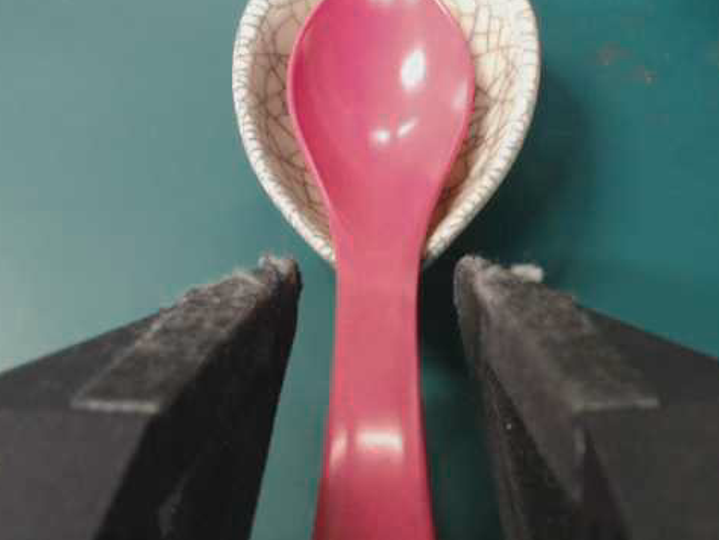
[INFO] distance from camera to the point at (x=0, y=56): 10 in
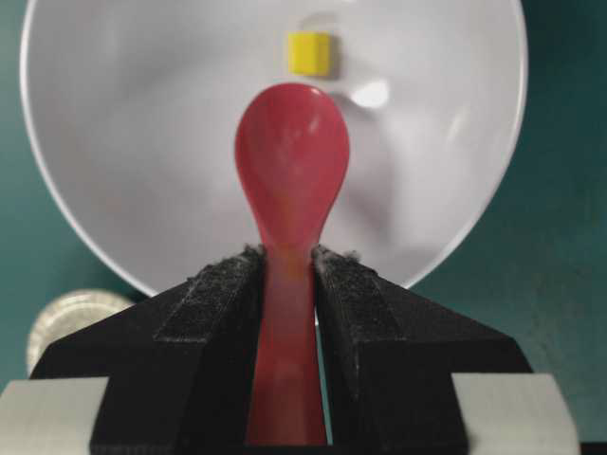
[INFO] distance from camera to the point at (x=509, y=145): 7 in
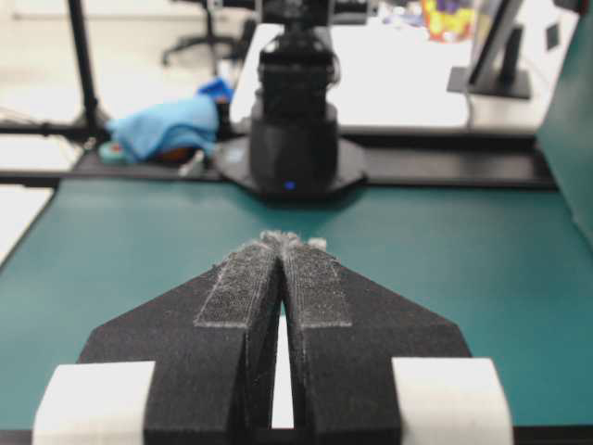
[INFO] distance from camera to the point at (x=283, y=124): 29 in
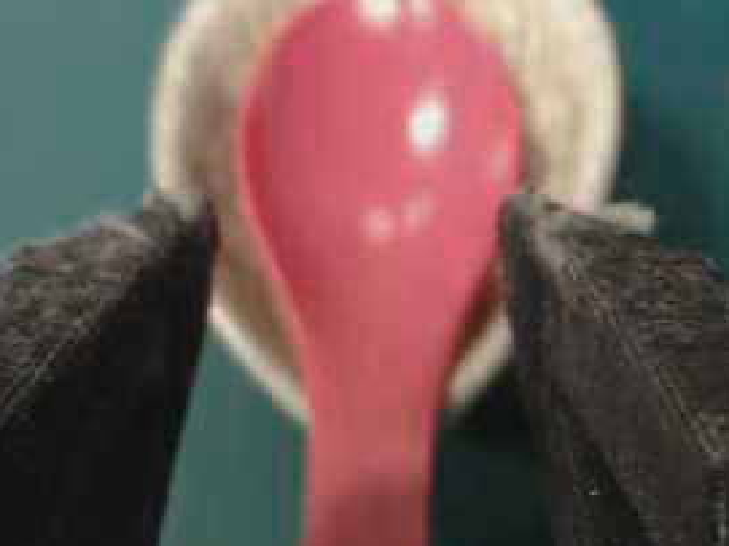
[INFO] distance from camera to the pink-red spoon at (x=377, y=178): 9 in
